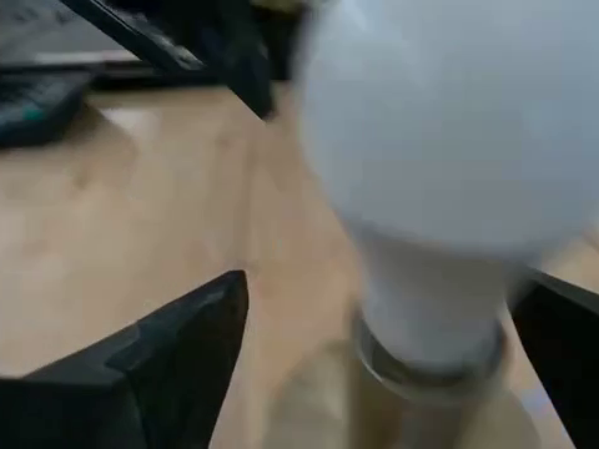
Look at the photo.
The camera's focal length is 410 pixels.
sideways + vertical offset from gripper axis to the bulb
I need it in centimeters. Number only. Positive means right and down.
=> [0.8, -5.2]
